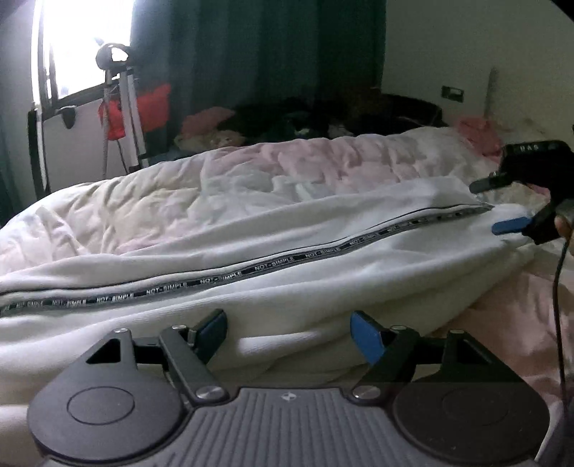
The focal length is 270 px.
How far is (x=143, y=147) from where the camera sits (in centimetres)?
100.7

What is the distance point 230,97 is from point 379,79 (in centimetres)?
120.4

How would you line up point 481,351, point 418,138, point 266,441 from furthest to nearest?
point 418,138 > point 481,351 > point 266,441

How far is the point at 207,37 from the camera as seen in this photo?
3.636 feet

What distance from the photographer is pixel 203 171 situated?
50.7 cm

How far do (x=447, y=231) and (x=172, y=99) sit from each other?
4.867 feet

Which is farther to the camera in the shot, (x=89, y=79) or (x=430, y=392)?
(x=89, y=79)

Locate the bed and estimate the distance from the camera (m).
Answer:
[179,201], 0.424 m

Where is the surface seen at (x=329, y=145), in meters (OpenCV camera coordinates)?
(0.099, -0.264, 0.644)

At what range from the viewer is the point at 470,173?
60.1cm

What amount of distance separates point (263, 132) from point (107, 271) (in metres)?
1.148

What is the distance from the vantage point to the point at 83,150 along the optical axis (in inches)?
45.25

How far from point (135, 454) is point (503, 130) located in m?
1.599

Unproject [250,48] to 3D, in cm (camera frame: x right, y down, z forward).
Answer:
(-23.4, -118.3, 124.9)

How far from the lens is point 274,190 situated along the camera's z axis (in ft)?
1.538

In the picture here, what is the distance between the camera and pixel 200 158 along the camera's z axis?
54.4 centimetres

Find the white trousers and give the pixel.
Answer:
(287, 287)

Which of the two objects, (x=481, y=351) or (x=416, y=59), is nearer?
(x=481, y=351)

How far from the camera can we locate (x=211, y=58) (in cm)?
119.9
